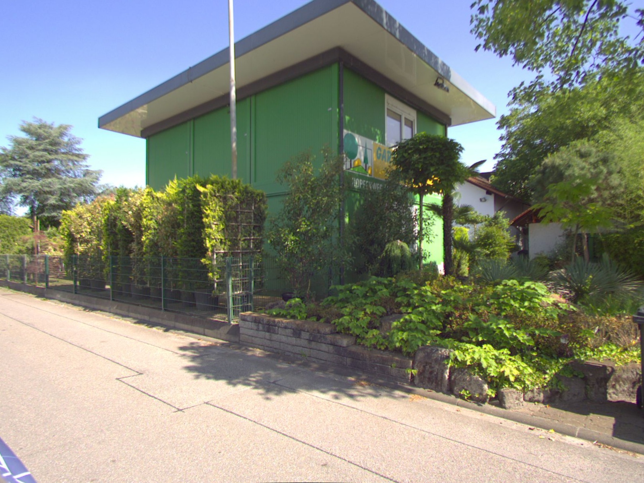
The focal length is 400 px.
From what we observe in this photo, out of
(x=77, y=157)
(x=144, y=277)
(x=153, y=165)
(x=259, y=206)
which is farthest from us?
(x=77, y=157)

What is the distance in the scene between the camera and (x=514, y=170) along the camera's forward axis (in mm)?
26000

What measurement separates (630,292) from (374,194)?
5.35 m

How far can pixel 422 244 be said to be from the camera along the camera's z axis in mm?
9780

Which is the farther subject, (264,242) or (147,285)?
(147,285)

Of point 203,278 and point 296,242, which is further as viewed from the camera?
point 203,278

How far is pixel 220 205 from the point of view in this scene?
7.01 m

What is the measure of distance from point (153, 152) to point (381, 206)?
9790mm

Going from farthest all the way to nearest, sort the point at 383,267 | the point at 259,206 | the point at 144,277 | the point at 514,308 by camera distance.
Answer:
the point at 144,277 → the point at 383,267 → the point at 259,206 → the point at 514,308

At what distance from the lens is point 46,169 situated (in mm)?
46862

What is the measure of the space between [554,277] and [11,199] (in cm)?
6389

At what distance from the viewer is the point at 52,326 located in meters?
8.03

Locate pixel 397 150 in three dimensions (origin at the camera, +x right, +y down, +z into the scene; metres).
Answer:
(2.06, -2.43, 11.14)

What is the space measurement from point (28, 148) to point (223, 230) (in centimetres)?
5305

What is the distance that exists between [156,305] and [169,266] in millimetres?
1282

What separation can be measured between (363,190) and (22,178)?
190ft

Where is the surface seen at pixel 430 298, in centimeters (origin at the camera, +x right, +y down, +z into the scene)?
(151, 77, 567)

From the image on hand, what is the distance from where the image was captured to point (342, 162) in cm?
733

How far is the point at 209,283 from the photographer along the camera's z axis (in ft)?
22.9

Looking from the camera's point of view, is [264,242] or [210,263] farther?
[264,242]

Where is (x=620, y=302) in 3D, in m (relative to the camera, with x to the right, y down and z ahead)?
(4.37, 0.87, 6.06)

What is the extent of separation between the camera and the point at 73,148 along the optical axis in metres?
51.7

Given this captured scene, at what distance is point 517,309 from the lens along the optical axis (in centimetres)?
502
